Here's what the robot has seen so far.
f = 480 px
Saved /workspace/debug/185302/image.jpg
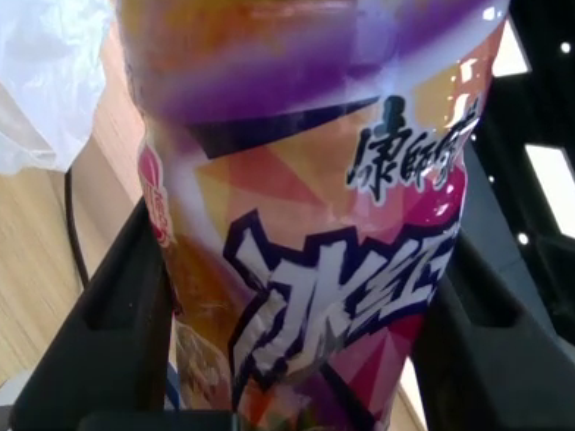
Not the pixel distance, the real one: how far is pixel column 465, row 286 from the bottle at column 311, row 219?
4.2 centimeters

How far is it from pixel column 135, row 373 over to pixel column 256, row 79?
4.6 centimeters

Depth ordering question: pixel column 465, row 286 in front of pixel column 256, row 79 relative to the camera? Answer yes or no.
No

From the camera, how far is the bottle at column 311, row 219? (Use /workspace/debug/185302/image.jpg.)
6.7 centimeters

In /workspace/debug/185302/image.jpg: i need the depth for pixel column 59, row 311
26.1 centimeters

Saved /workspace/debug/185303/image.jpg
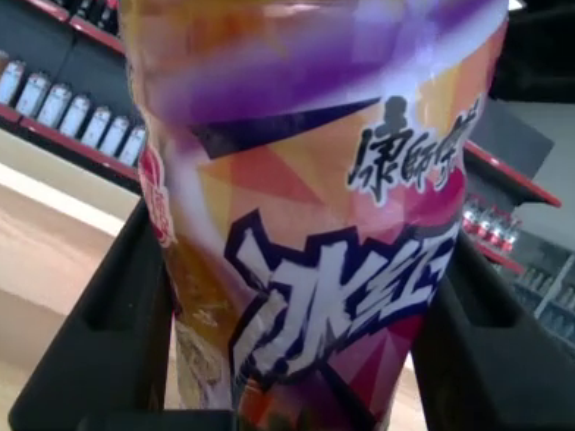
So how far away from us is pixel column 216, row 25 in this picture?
5.7 centimeters

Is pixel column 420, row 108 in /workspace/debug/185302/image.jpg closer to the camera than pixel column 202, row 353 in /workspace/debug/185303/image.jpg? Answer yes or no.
Yes

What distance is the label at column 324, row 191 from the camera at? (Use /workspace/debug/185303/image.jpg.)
6.5 centimeters

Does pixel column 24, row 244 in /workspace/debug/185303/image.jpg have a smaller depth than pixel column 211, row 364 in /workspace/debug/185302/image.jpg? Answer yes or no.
No

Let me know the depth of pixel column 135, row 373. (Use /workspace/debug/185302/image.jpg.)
7.1 centimeters

